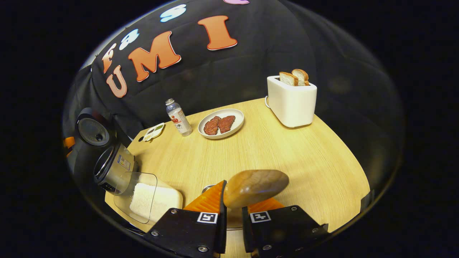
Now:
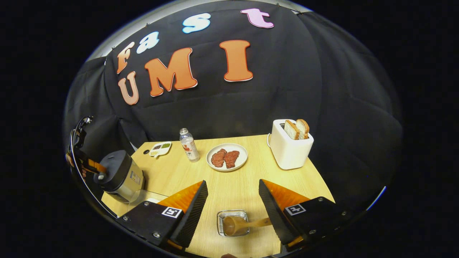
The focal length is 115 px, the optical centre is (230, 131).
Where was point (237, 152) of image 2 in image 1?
[232, 117]
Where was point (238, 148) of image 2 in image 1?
[233, 112]
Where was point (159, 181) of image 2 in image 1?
[152, 163]
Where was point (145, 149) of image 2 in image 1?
[140, 137]
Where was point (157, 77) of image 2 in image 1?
[141, 63]
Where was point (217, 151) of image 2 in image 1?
[210, 119]
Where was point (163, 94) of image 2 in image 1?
[149, 77]
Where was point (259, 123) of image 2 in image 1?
[254, 87]
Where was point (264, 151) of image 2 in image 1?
[263, 111]
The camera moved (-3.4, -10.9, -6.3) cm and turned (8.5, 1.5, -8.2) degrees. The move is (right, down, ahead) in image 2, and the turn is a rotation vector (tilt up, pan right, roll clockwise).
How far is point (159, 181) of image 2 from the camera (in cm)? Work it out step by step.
Match in image 1: (152, 163)
Lens distortion: too large to triangulate
Estimated depth: about 42.2 cm
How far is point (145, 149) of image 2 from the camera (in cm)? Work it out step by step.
Match in image 1: (140, 137)
Lens distortion: too large to triangulate
Estimated depth: about 70.8 cm
